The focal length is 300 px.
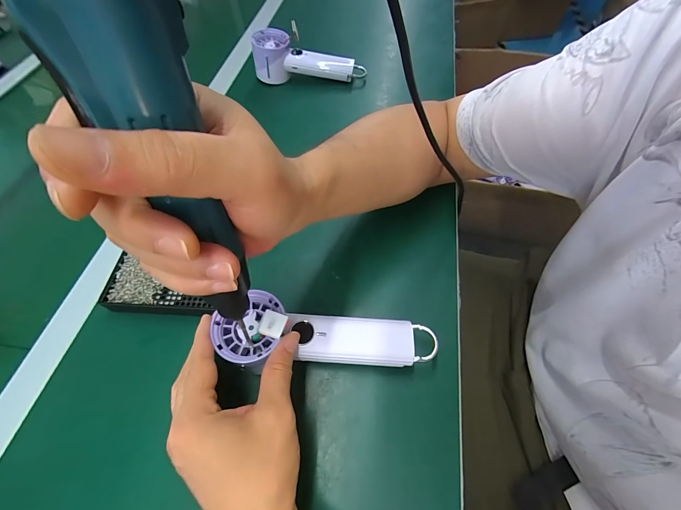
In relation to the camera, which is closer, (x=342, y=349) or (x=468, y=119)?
(x=342, y=349)

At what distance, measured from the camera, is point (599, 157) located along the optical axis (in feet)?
0.732

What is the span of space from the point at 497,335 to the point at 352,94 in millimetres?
461

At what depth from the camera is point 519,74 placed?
0.261m

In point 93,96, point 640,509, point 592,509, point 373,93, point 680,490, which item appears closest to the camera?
point 93,96

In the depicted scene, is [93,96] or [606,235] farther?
[606,235]

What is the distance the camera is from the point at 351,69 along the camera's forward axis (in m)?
0.515

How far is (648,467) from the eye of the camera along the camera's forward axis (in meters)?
0.214

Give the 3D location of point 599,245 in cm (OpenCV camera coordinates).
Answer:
(22.6, -0.8, 25.7)

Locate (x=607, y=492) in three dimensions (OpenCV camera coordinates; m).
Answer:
(0.225, 0.200, 0.249)

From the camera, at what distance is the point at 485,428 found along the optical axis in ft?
1.293

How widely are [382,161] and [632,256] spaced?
20.3 cm

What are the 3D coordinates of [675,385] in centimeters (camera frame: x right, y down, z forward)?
(21.8, 8.5, 19.2)

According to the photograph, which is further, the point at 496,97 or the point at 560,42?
the point at 560,42

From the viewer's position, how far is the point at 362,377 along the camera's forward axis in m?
0.285

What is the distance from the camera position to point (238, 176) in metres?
0.116

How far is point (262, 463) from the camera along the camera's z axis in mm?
182

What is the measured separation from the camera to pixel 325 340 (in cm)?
26.1

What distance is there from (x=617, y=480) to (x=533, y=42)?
2.524 metres

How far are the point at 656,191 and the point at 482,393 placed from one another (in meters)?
0.322

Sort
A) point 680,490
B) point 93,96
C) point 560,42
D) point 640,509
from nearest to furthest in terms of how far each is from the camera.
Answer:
point 93,96, point 680,490, point 640,509, point 560,42

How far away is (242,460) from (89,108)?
0.635 ft

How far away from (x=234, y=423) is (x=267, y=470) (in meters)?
0.035
